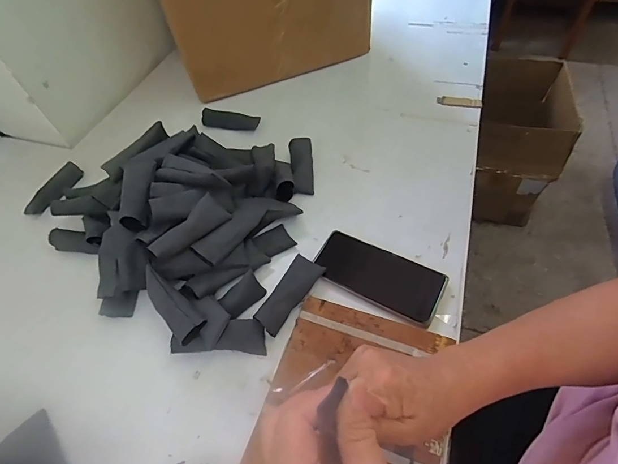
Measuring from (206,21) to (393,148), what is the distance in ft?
1.322

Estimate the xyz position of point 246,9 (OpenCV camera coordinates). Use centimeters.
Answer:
(-11.0, -39.5, 65.6)

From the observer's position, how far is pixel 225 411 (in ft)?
1.305

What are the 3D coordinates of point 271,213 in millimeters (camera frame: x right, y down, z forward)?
(-52, -26, 512)

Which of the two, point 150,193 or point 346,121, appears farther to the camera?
point 346,121

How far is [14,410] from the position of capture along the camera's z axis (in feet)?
1.358

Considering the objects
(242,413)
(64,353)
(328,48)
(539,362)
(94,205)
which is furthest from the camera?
(328,48)

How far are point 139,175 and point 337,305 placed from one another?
314mm

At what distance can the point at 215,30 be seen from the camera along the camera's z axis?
674 mm

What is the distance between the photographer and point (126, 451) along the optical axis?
1.252 ft

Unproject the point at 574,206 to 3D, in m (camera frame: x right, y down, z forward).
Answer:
(1.063, -0.101, 1.480)

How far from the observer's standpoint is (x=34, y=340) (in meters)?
0.479

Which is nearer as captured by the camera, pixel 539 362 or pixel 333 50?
pixel 539 362

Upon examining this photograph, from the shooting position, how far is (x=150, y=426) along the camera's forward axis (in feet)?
1.296

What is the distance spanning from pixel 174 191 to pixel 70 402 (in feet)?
0.876

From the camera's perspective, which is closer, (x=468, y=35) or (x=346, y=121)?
(x=346, y=121)

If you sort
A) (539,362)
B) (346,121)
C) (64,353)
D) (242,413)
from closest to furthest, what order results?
(539,362) < (242,413) < (64,353) < (346,121)

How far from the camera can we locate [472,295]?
128.6 cm

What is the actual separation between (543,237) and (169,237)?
4.763 ft

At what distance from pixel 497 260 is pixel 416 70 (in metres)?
0.869

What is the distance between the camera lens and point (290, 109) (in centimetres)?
66.9

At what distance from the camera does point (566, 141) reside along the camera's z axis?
1.097 metres

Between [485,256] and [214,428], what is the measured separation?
122.4 centimetres
